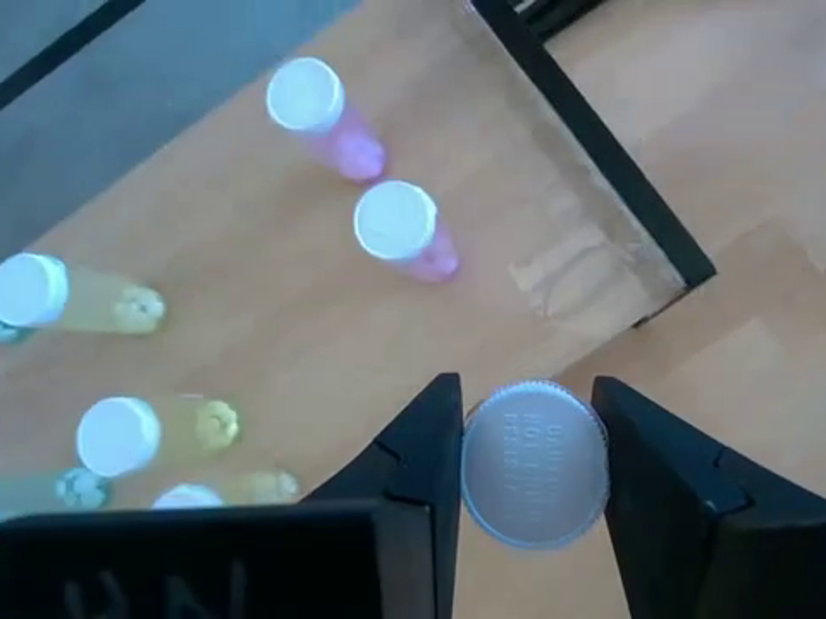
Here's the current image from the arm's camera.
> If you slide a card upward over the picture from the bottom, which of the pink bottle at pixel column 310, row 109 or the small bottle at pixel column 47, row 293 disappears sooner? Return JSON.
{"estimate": "the small bottle"}
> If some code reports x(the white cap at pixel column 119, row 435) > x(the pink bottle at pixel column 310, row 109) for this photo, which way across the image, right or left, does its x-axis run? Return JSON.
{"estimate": "left"}
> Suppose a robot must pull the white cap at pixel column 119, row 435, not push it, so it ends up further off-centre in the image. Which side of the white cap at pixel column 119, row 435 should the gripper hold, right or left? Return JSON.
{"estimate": "left"}
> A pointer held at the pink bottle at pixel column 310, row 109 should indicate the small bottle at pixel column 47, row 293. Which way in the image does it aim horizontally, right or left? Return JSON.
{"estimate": "left"}
